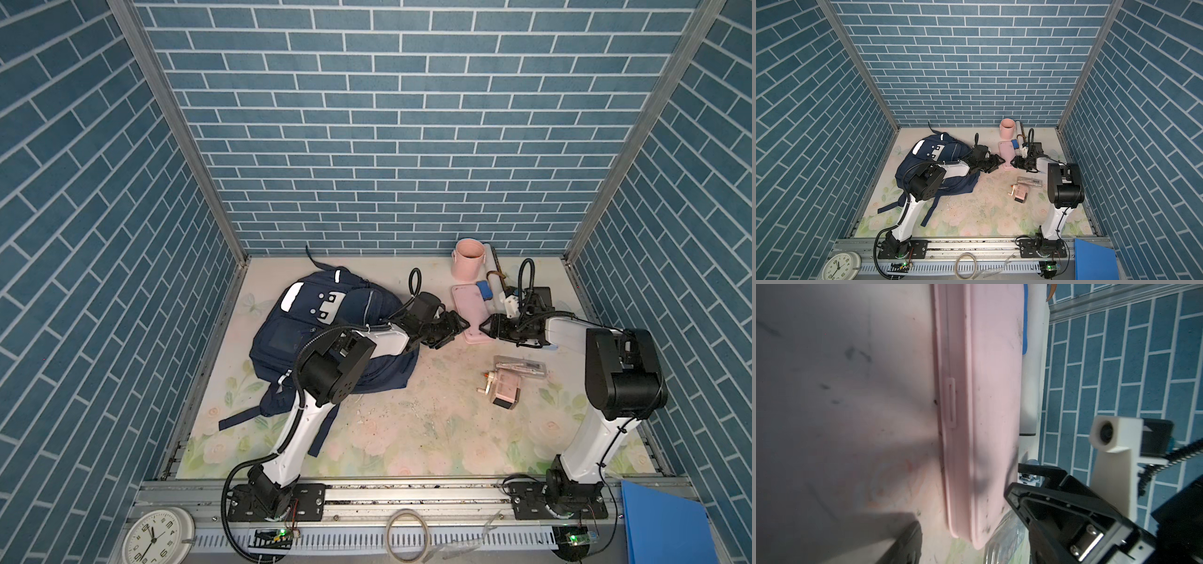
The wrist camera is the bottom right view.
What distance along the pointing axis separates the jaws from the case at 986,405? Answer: 3.6 centimetres
